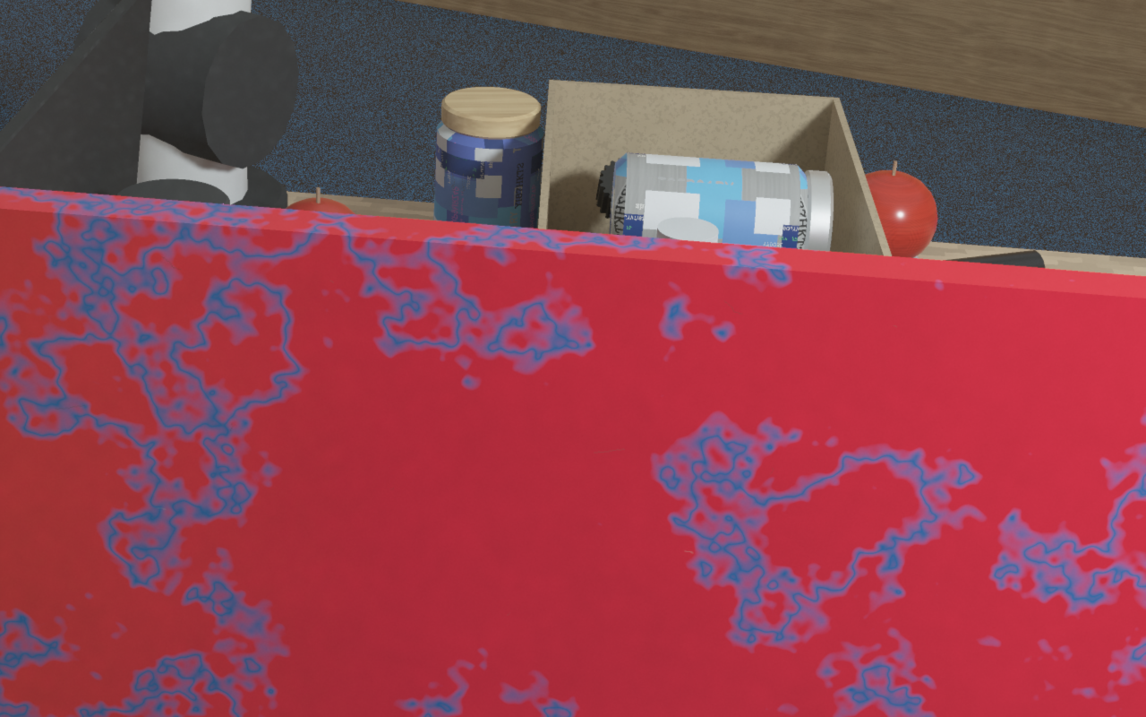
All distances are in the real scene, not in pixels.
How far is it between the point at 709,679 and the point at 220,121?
2.133ft

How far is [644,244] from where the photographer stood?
703mm

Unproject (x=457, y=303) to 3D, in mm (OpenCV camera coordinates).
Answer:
(-41, -20, 703)

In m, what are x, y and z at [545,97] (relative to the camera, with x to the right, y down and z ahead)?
(-0.053, -0.506, 3.830)

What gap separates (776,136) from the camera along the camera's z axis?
1.368 m

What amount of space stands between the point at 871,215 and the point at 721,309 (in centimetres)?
48.9

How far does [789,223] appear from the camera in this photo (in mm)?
1139

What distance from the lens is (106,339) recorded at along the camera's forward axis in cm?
71.7

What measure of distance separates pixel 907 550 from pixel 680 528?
8.5cm

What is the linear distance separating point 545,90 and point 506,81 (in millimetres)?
91

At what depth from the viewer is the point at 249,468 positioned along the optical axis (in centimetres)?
73.7

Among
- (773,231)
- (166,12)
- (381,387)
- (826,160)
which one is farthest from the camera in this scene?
(826,160)

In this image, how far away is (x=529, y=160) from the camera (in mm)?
1312

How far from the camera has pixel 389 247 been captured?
27.35 inches

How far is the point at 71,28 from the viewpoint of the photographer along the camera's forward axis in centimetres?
403.9

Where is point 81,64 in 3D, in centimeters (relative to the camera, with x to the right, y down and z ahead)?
(-26.4, -15.7, 106.0)

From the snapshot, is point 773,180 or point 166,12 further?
point 166,12

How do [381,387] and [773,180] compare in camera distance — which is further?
[773,180]

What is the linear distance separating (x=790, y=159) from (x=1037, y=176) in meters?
2.339

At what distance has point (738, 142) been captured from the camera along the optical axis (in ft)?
4.495

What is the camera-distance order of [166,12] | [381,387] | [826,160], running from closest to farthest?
[381,387] < [166,12] < [826,160]

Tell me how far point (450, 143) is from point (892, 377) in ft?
2.121

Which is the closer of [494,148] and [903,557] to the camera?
[903,557]
